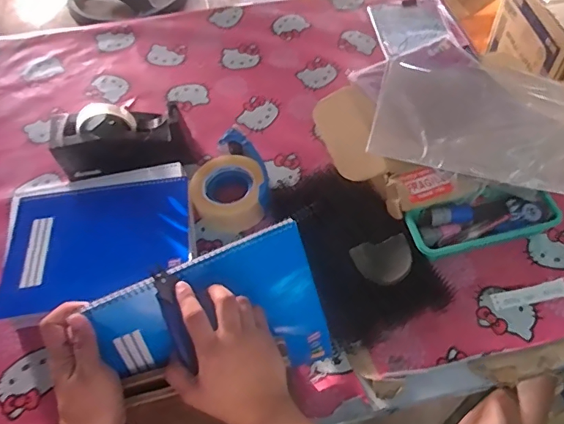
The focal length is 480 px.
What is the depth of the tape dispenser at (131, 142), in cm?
77.7
